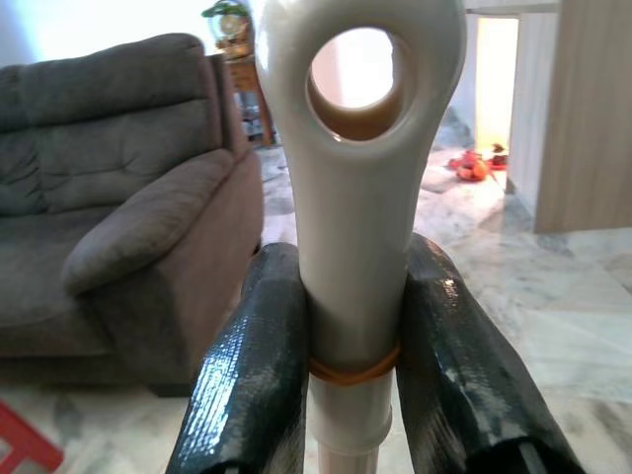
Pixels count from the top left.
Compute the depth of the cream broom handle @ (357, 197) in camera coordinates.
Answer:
approximately 61mm
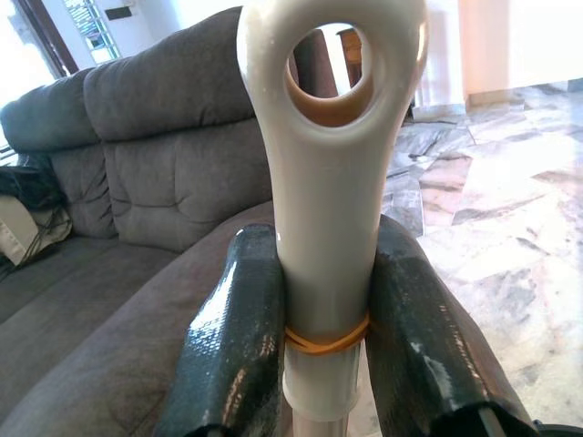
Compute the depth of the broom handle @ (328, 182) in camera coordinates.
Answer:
approximately 61mm
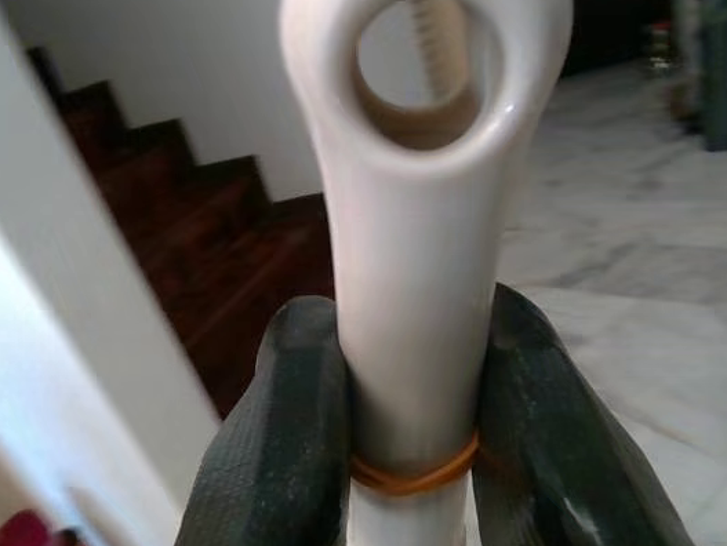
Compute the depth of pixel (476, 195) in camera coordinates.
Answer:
approximately 60mm
